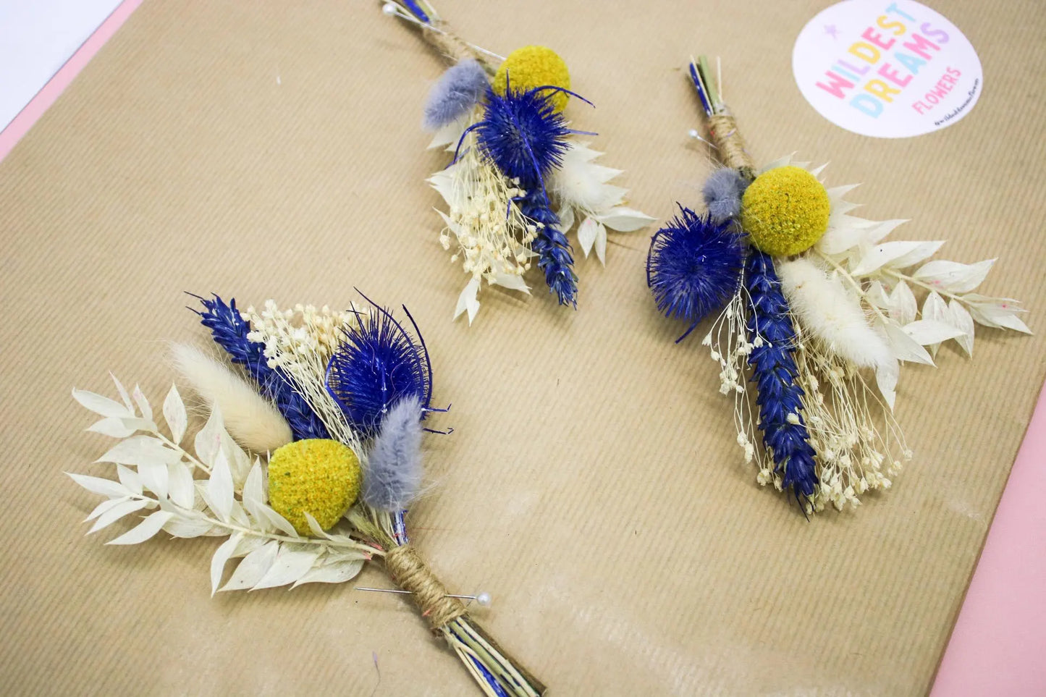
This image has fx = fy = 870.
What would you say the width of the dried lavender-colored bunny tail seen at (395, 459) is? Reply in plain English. I'd say 1.4 cm.
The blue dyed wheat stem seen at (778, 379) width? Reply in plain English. My estimate is 1.2 cm.
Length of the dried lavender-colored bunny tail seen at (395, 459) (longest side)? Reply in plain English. It measures roughly 3.1 cm.
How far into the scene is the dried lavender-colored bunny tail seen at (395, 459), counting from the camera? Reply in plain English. Around 22.5 cm.
